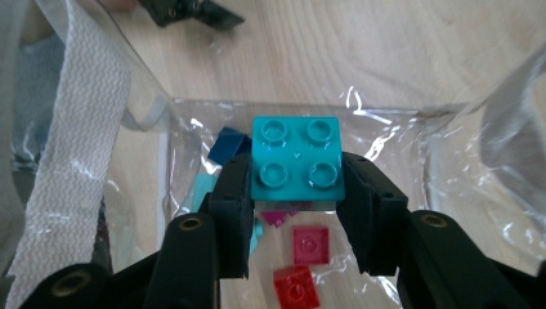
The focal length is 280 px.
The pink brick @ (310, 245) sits 23.7 cm from the camera.
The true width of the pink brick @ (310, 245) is 3.0 cm.
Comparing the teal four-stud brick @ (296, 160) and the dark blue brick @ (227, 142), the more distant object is the dark blue brick.
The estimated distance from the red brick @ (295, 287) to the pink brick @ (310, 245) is 3.6 cm.
